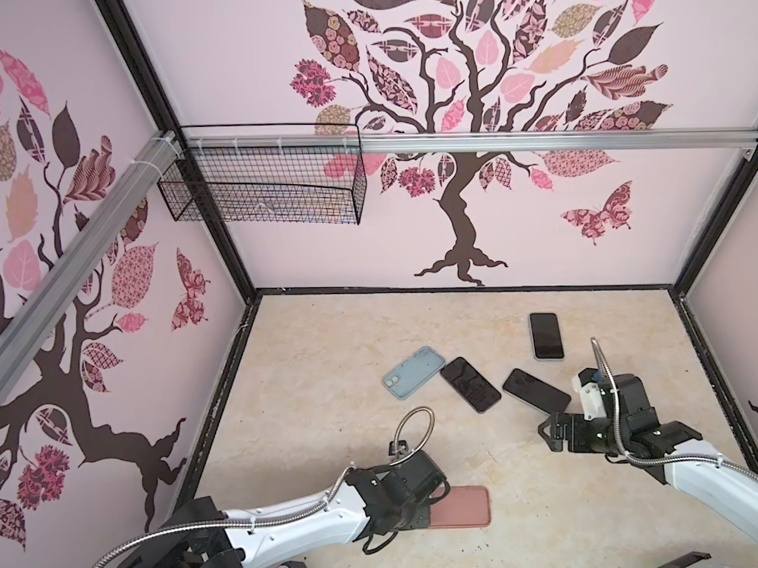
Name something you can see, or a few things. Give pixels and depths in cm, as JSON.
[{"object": "pink phone case", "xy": [546, 342], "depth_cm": 114.0}, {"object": "black phone", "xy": [540, 394], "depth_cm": 103.6}, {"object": "black phone purple edge", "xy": [479, 399], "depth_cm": 100.1}]
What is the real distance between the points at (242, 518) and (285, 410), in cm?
55.1
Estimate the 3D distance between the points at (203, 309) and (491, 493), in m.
0.767
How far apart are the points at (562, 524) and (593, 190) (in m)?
0.743
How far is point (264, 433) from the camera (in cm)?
97.2
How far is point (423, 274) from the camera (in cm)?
124.4
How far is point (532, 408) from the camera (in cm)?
100.2
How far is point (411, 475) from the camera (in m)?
0.670
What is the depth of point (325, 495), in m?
0.551
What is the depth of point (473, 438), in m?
0.963
